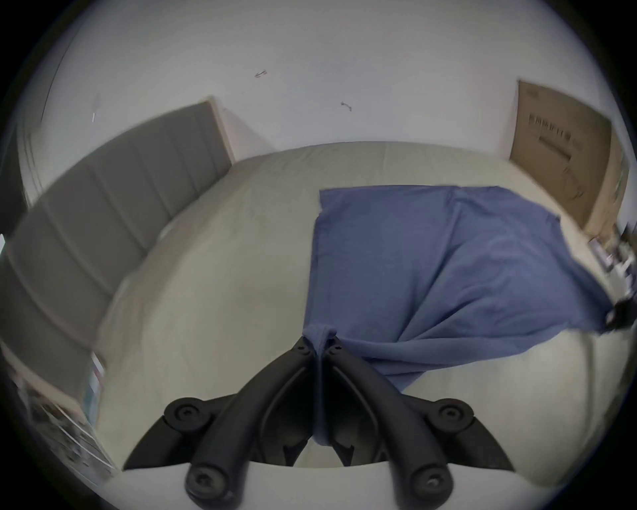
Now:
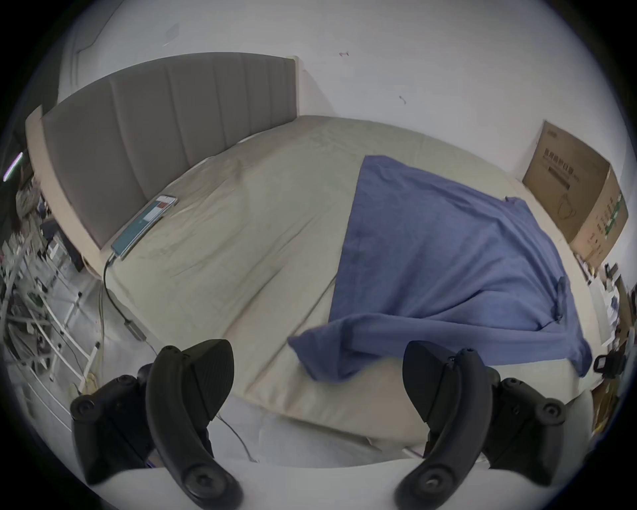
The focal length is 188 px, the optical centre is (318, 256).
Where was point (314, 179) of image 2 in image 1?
[205, 342]
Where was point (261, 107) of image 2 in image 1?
[174, 180]
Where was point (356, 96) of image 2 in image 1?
[290, 119]
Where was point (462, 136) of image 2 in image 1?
[430, 128]
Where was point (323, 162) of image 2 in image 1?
[224, 285]
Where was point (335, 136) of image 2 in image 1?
[256, 200]
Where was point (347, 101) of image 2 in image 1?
[280, 127]
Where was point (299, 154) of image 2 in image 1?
[200, 269]
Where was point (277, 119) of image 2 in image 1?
[202, 182]
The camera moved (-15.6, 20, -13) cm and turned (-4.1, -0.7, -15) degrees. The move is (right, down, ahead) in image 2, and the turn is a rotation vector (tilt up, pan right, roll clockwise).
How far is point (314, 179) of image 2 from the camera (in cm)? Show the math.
Same point in image 1: (205, 342)
Lens distortion: too large to triangulate
Depth ≈ 33.7 cm
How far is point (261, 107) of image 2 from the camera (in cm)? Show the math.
Same point in image 1: (174, 180)
Lens distortion: too large to triangulate
Depth ≈ 57.9 cm
